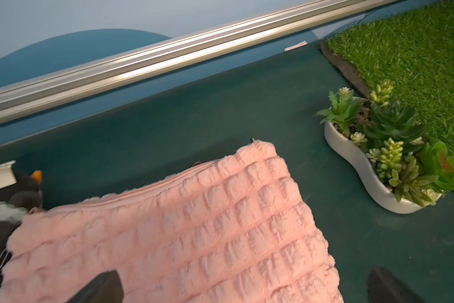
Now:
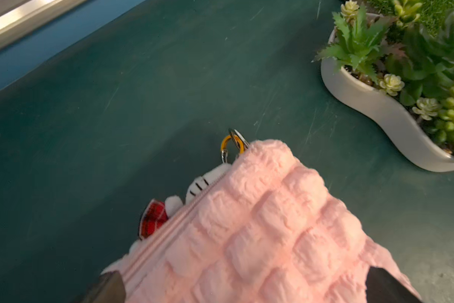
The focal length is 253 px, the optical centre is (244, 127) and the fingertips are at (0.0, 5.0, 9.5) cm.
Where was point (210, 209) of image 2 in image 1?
[223, 161]
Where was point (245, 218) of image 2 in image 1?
[239, 170]
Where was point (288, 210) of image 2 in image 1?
[261, 170]
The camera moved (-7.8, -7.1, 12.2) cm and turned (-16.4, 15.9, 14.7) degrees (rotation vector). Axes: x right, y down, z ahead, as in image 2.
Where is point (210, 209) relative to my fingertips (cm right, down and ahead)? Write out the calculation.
In image 1: (223, 161)
Lens distortion: small
Corrected for the turn = (223, 161) rotated by (16.4, -15.9, -14.7) degrees = (150, 102)
Parallax in y = 102 - 209 = -107 px
Pixels from centre = 102 - 127 = -25 px
Depth = (focal length * move down - pixels from centre * move ahead) / parallax = (253 * (-7.1) - (-25) * 12.2) / (-107) = (-1796.3 - (-305)) / (-107) = -1491.3 / (-107) = 13.9 cm
Right of the camera ≈ -1.9 cm
Down from the camera ≈ 4.2 cm
Offset = (right, down, depth) - fingertips = (-1.9, 4.2, 13.9) - (0.0, 5.0, 9.5) = (-1.9, -0.8, 4.4) cm
Would closing now pinch that exact spot? no
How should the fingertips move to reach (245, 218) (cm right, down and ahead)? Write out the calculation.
In image 1: (239, 170)
Lens distortion: small
Corrected for the turn = (239, 170) rotated by (16.4, -15.9, -14.7) degrees = (169, 107)
Parallax in y = 107 - 218 = -111 px
Pixels from centre = 107 - 127 = -20 px
Depth = (focal length * move down - pixels from centre * move ahead) / parallax = (253 * (-7.1) - (-20) * 12.2) / (-111) = (-1796.3 - (-244)) / (-111) = -1552.3 / (-111) = 14.0 cm
Right of the camera ≈ 0.0 cm
Down from the camera ≈ 4.7 cm
Offset = (right, down, depth) - fingertips = (0.0, 4.7, 14.0) - (0.0, 5.0, 9.5) = (0.0, -0.3, 4.5) cm
Would closing now pinch that exact spot? no
